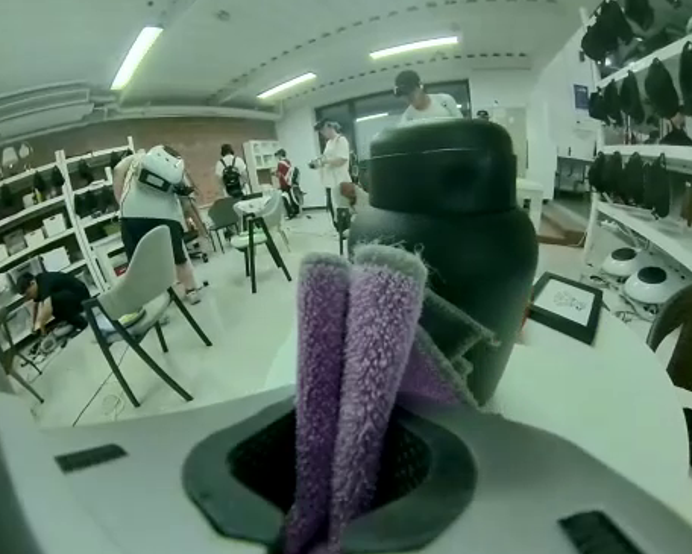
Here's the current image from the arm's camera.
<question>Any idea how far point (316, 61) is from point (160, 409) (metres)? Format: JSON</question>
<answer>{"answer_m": 4.74}</answer>
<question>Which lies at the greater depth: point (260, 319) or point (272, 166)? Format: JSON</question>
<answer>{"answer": "point (272, 166)"}</answer>
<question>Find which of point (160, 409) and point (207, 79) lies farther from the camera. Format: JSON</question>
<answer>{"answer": "point (207, 79)"}</answer>
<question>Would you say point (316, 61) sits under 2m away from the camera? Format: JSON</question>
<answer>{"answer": false}</answer>
